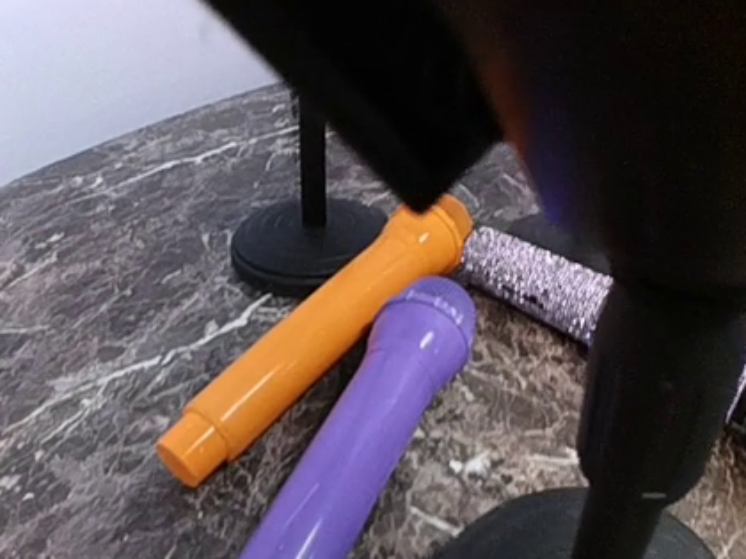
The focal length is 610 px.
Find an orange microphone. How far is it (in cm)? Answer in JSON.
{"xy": [420, 245], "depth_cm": 33.8}
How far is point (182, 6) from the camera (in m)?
0.622
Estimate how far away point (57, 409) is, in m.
0.277
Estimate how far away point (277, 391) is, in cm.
26.4
